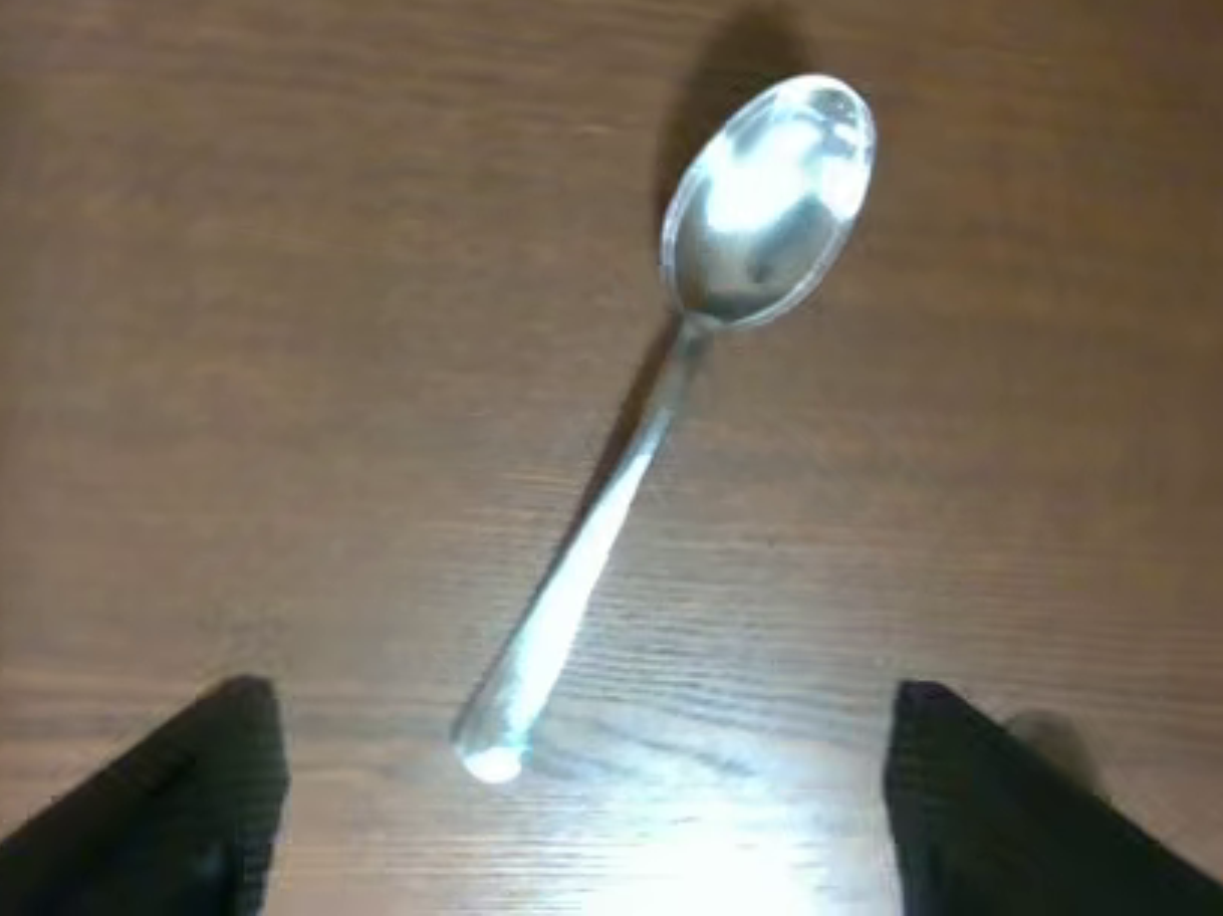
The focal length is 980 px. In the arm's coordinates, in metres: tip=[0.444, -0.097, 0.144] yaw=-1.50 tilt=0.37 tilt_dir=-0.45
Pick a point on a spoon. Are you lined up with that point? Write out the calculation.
Spoon: at (766, 206)
Spot straight below the gripper: (459, 443)
Error right in the picture ≈ 0.072 m
Error up in the picture ≈ 0.059 m
Picture right, in the arm's axes = (cos(yaw), sin(yaw)) = (cos(-1.50), sin(-1.50)) = (0.071, -0.997)
Picture up, in the arm's axes = (-sin(yaw), cos(yaw)) = (0.997, 0.071)
Move = error right × picture right + error up × picture up = 0.072 × (0.071, -0.997) + 0.059 × (0.997, 0.071) = (0.064, -0.068) m
New position = tip + move = (0.444, -0.097) + (0.064, -0.068) = (0.508, -0.165) m
Distance to move = √(0.064² + (-0.068)²) = 0.093 m
Lined up (within 0.02 m)? 0.093 ≥ 0.02, so no
